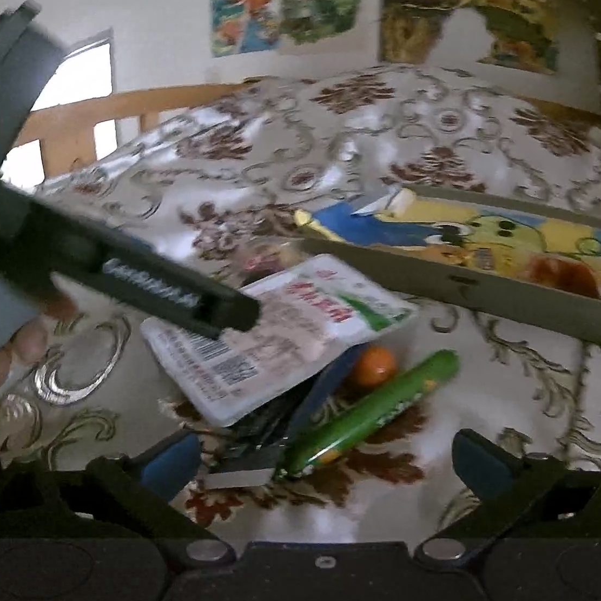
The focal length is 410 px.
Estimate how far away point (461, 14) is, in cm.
82.9
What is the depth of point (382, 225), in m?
0.47
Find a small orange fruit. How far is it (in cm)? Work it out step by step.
Pixel: (374, 369)
Edge pixels: (360, 356), (385, 381)
Size in the image = √((385 - 360)² + (381 - 356)²) = 35 px
True size ≈ 2.1 cm
Depth = focal length · true size / size in the image = 410 · 2.1 / 35 = 24.6 cm
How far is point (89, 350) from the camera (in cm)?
21.0
